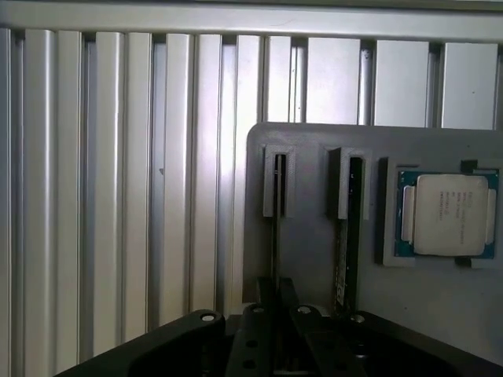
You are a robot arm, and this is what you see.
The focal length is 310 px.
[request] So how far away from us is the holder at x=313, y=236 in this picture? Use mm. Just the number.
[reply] 171
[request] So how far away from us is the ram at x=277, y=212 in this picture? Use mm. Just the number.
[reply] 149
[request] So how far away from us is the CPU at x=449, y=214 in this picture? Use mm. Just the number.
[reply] 157
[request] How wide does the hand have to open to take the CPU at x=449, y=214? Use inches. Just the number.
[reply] 2.0
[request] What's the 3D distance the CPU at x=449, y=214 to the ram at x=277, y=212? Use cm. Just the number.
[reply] 8.9
